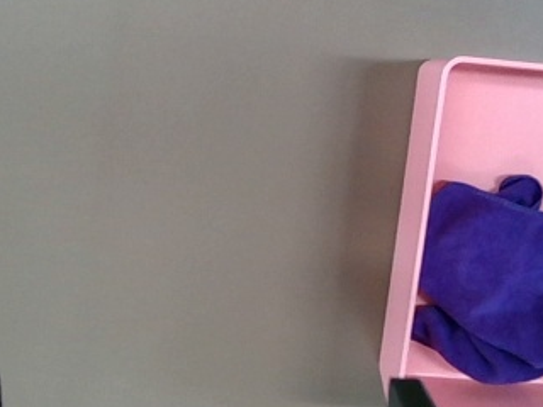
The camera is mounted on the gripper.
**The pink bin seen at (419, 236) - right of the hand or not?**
Yes.

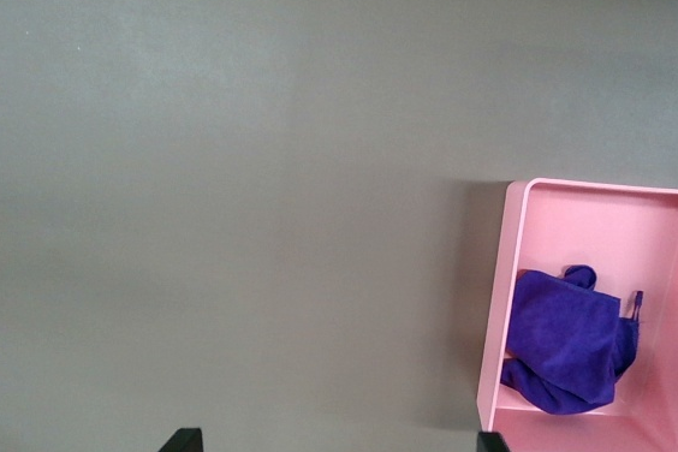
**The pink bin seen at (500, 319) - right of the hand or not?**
Yes.

